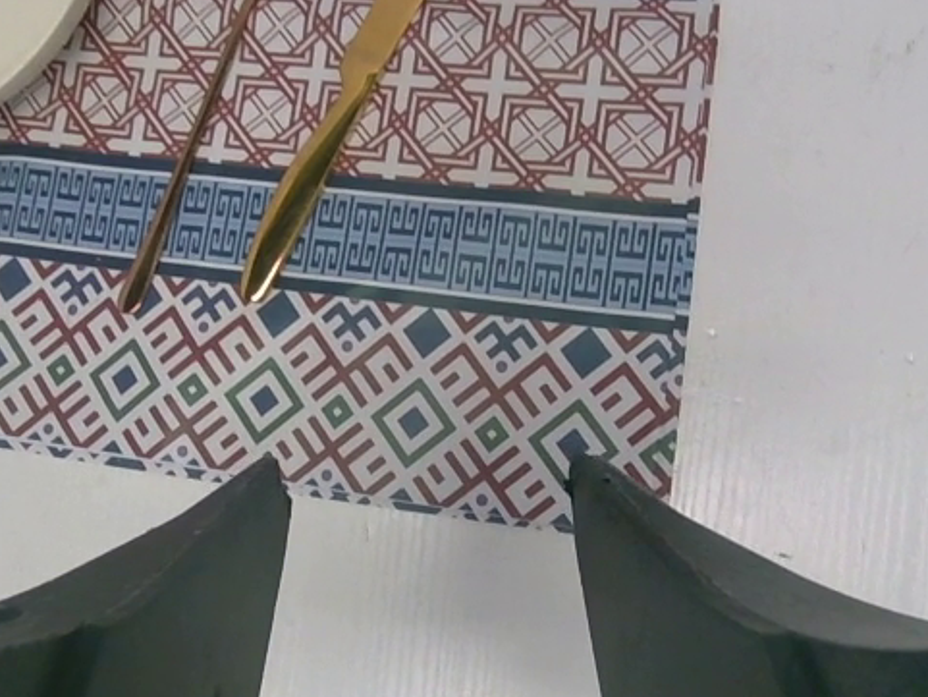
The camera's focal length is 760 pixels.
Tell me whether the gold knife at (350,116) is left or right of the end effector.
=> Relative to the end effector, the gold knife at (350,116) falls on the left.
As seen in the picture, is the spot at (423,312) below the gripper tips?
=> Nope.
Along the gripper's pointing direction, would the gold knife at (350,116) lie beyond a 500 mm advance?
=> nope
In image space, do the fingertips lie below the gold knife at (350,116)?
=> Yep.
